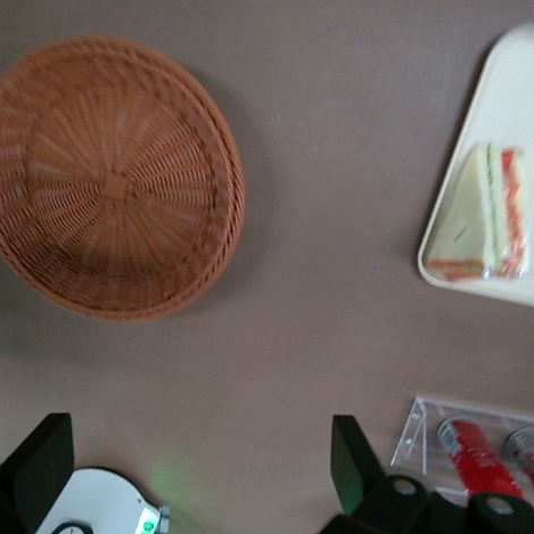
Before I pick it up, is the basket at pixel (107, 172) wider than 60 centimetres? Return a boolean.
False

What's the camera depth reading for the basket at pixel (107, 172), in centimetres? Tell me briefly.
Roughly 49.2 centimetres from the viewpoint.

